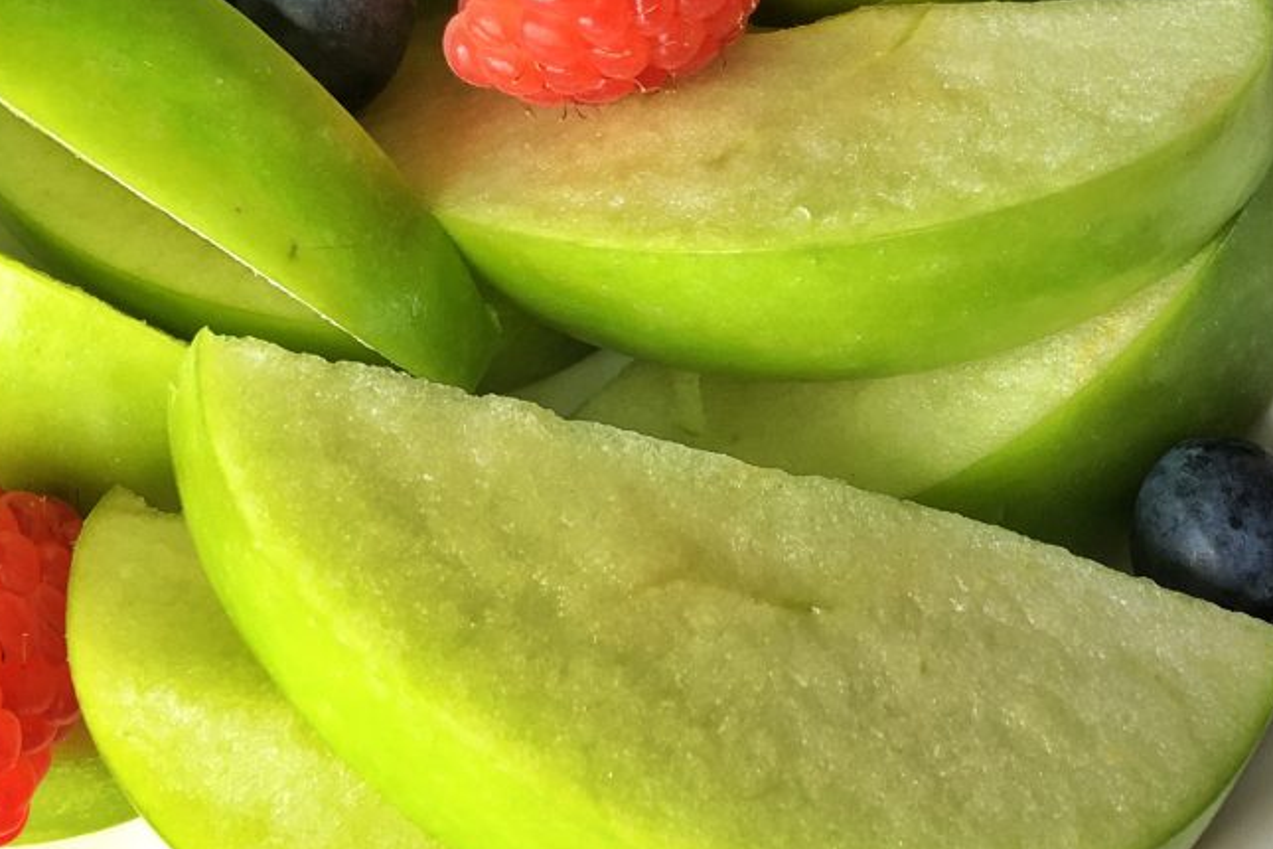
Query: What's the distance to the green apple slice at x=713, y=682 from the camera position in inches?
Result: Approximately 7.0 inches.
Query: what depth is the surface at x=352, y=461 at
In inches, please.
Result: I'd estimate 7.1 inches.
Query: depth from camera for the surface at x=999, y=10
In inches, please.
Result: The depth is 7.6 inches.
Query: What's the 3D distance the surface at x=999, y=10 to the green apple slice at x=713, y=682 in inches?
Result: About 2.0 inches.
